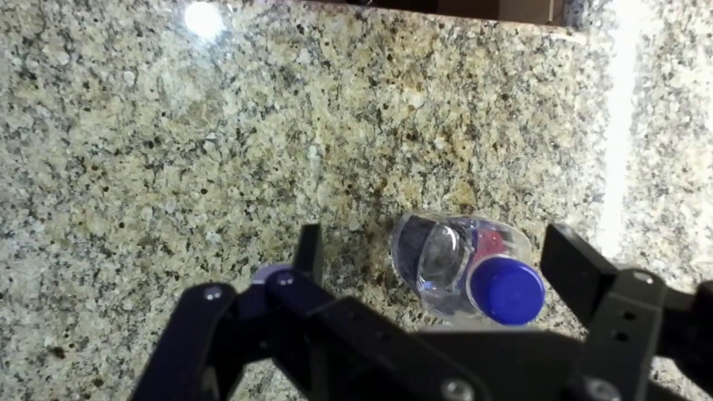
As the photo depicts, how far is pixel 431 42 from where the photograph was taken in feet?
1.189

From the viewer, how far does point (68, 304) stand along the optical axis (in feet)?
1.140

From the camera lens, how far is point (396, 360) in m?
0.077

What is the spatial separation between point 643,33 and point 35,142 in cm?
54.2

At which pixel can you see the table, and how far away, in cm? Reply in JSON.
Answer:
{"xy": [167, 138], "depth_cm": 35.0}

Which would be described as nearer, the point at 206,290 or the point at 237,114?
the point at 206,290

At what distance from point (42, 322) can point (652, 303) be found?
42.7 cm

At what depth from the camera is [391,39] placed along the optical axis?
360 mm

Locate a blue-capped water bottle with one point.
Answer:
(465, 267)

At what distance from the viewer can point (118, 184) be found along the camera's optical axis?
1.143 feet

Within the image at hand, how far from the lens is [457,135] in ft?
1.198

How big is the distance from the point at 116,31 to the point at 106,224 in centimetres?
16.4

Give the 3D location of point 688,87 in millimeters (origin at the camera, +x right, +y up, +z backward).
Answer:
(303, 105, -377)

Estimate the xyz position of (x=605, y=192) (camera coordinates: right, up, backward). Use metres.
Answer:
(0.225, 0.008, -0.374)

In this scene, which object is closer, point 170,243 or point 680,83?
point 170,243

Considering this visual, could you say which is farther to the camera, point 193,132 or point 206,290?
point 193,132

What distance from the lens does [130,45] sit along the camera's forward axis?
347 millimetres

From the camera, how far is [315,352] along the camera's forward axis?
96 mm

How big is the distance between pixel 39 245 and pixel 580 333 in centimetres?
48.1
